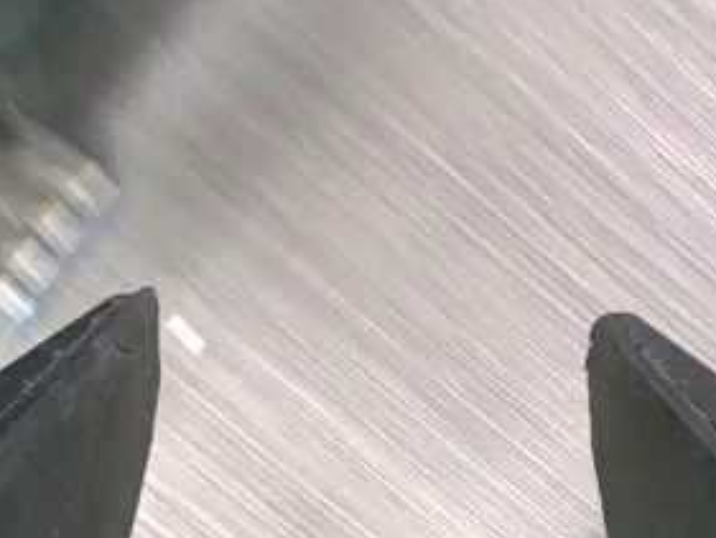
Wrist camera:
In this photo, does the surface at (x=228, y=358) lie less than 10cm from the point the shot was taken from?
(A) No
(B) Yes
A
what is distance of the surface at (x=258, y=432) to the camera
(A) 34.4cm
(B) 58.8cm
A
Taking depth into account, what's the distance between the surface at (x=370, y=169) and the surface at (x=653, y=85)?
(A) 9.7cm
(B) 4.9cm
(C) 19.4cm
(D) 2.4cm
A
